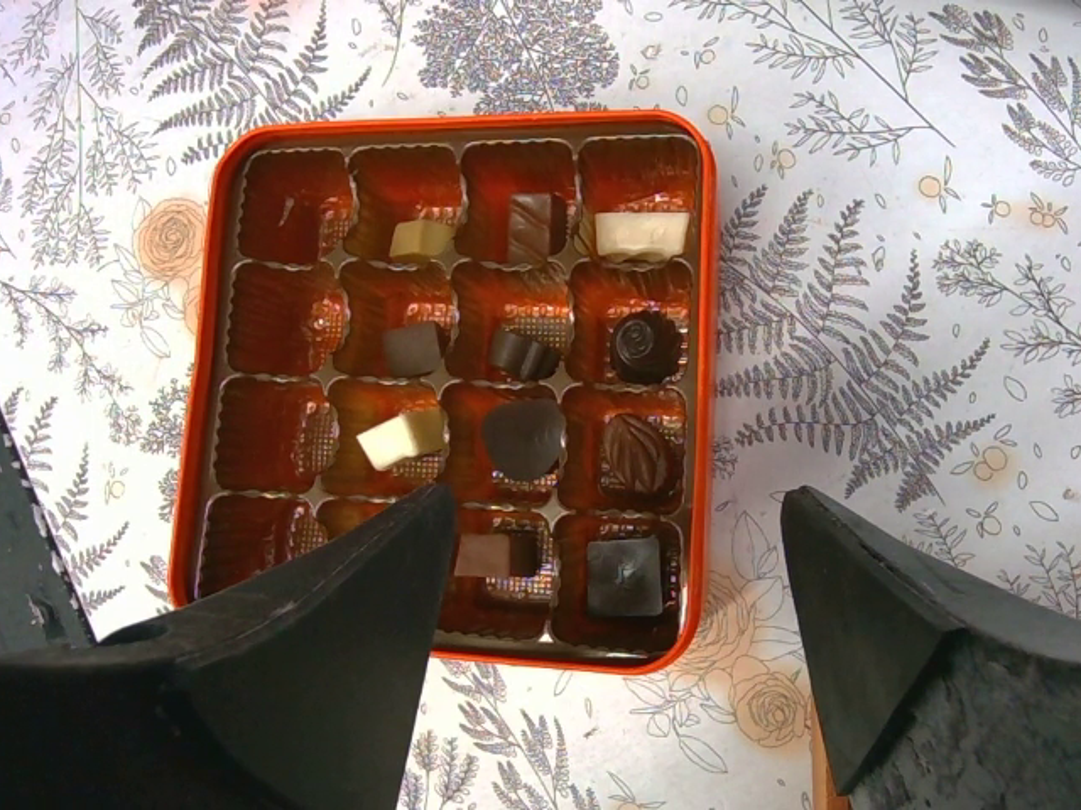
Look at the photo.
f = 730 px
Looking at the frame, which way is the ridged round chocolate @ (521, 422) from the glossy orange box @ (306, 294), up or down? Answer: down
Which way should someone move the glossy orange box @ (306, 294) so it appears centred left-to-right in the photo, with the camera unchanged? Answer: right
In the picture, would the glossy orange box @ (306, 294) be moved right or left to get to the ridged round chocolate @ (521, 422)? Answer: right
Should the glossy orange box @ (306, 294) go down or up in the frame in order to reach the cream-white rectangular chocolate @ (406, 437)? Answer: down
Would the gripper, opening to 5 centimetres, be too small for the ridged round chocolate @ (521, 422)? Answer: no
